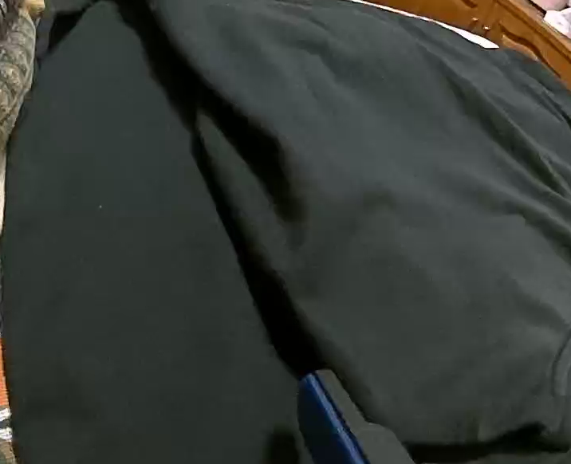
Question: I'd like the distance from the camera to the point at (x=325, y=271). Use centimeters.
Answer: 16.5 cm

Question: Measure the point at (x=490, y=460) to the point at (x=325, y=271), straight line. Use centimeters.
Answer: 8.6 cm

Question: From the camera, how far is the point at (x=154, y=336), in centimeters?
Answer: 12.8 cm

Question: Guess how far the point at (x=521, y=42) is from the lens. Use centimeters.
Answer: 132.9 cm

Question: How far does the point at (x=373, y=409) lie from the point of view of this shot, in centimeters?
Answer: 14.0 cm

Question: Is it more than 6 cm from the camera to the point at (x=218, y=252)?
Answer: yes

